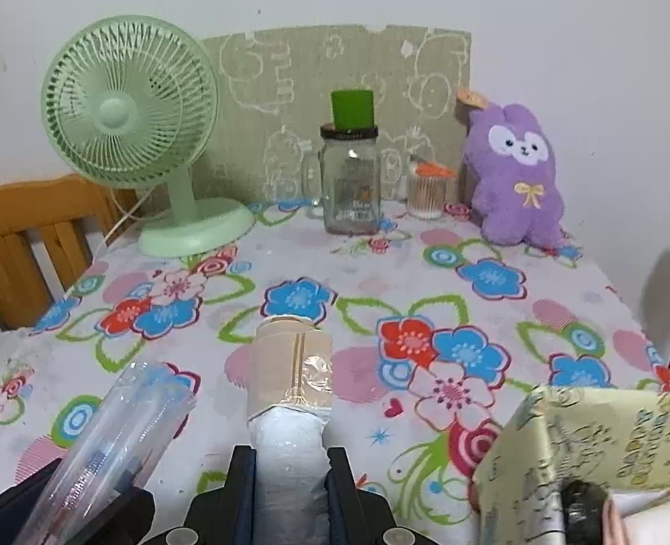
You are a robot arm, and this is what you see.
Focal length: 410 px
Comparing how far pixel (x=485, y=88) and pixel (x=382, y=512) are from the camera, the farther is pixel (x=485, y=88).
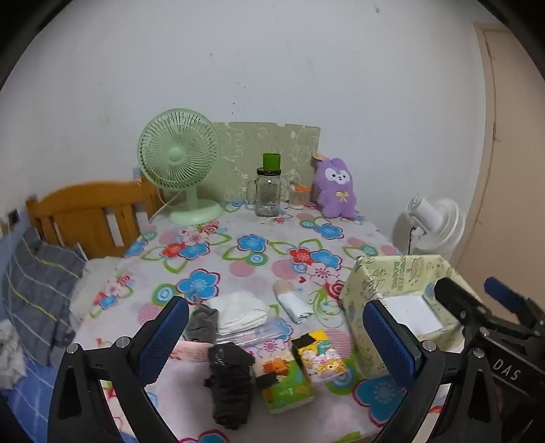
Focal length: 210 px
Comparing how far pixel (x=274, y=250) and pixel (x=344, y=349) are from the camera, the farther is pixel (x=274, y=250).
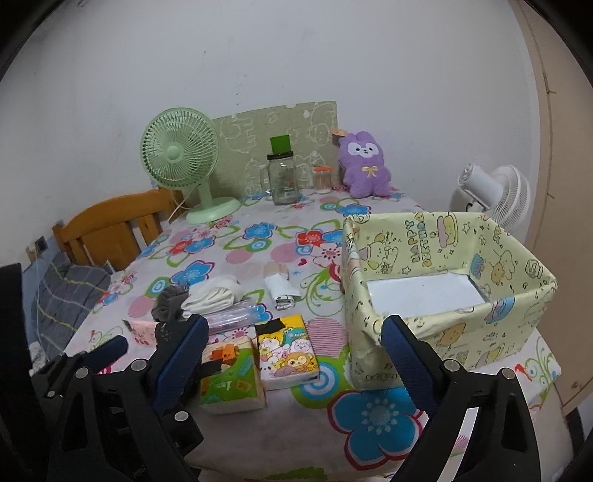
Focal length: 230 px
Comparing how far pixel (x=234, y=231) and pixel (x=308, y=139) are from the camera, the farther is pixel (x=308, y=139).
